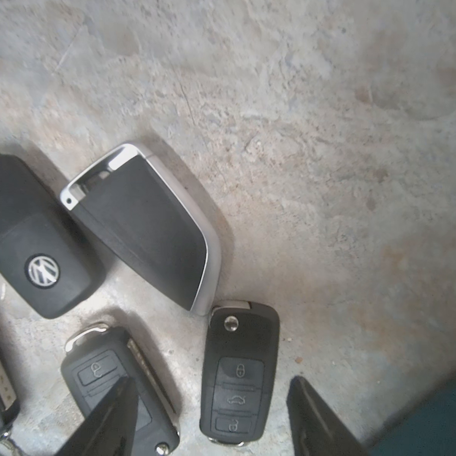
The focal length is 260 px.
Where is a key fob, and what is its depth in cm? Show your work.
Pixel: (242, 339)
Opposite edges: (203, 369), (274, 377)
Size in the image = √((274 − 203)² + (377 − 369)²) = 71 px
Physical size ≈ 3.4 cm
Depth = focal length × physical size / size in the image = 260 × 3.4 / 71 = 12.5 cm
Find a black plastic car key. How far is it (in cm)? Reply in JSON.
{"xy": [108, 357], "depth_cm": 11.8}
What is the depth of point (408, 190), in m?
0.130
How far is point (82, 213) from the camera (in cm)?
11.1
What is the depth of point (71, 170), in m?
0.121
